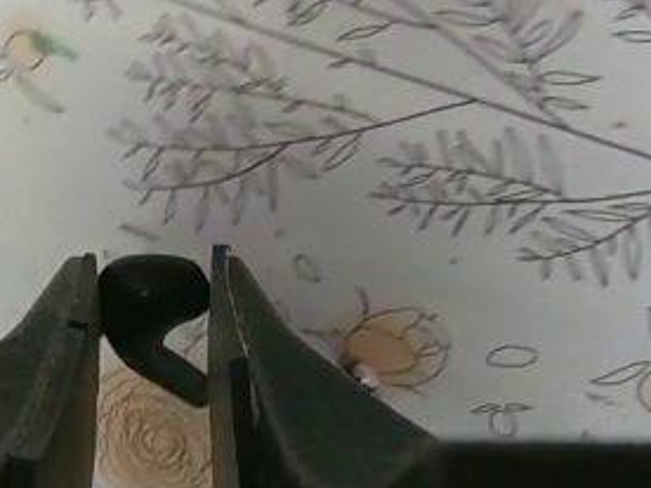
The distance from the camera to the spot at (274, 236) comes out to 17.8 centimeters.
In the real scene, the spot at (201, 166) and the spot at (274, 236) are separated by 1.9 centimeters, point to point.
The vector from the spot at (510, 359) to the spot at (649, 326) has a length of 2.4 centimeters.
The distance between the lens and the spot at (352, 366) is 18.4 centimeters.
